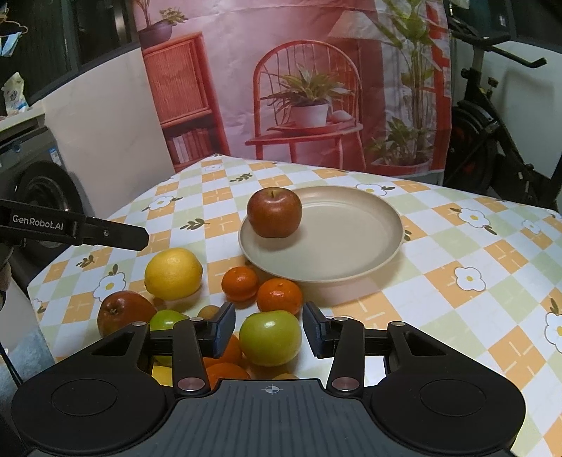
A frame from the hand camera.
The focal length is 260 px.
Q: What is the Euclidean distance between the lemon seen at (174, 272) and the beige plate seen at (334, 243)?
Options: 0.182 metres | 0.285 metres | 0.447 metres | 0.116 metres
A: 0.182 metres
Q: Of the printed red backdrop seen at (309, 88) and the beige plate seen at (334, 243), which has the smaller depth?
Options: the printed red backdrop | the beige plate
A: the beige plate
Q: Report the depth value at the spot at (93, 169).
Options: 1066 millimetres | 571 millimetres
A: 1066 millimetres
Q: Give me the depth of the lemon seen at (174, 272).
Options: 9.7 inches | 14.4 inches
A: 9.7 inches
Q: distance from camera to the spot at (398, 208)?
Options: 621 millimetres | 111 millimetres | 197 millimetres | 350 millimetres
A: 350 millimetres
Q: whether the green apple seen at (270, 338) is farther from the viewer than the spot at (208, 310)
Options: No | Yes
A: No
